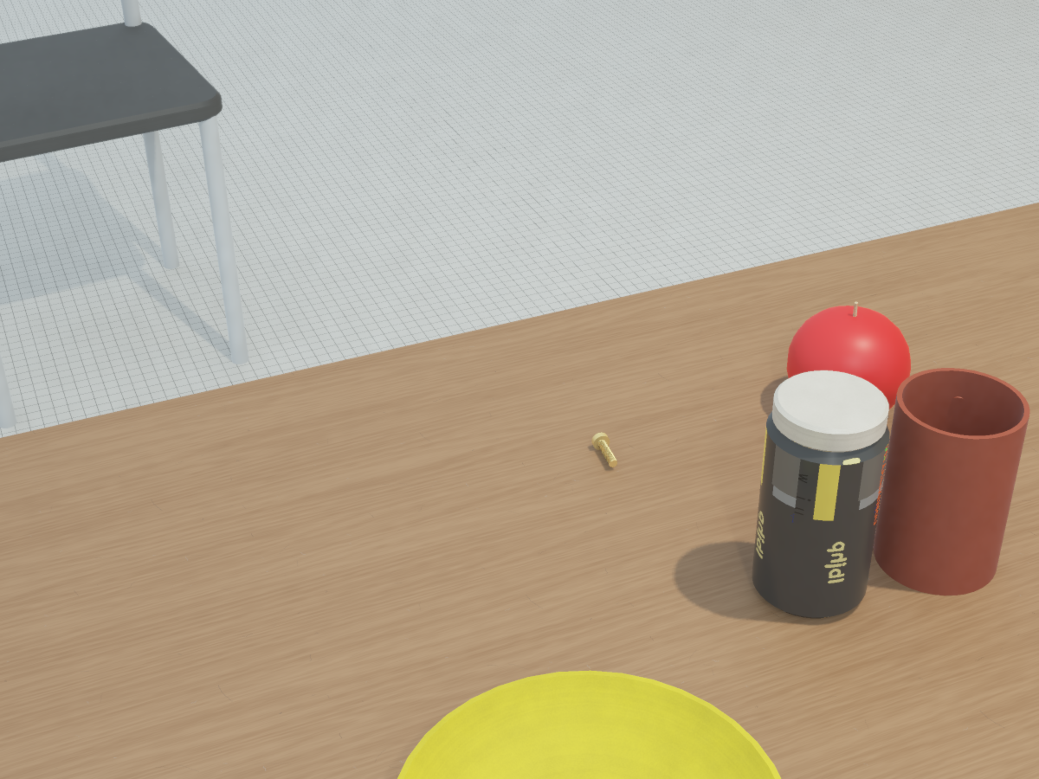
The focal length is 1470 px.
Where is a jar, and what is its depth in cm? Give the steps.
Pixel: (820, 493)
Edges: (807, 617), (834, 371)
Apparent size = sqrt((834 - 807)^2 + (617 - 371)^2) = 247 px
True size: about 14.2 cm
Distance = focal length * true size / apparent size = 1470 * 14.2 / 247 = 84.5 cm
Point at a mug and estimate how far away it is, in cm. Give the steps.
Pixel: (949, 479)
Edges: (925, 592), (970, 369)
Apparent size = sqrt((970 - 925)^2 + (592 - 369)^2) = 227 px
True size: about 13.2 cm
Distance = focal length * true size / apparent size = 1470 * 13.2 / 227 = 85.5 cm
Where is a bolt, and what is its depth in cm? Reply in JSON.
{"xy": [603, 446], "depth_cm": 97.5}
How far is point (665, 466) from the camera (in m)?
0.969
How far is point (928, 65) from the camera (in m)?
3.528
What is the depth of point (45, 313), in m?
2.576
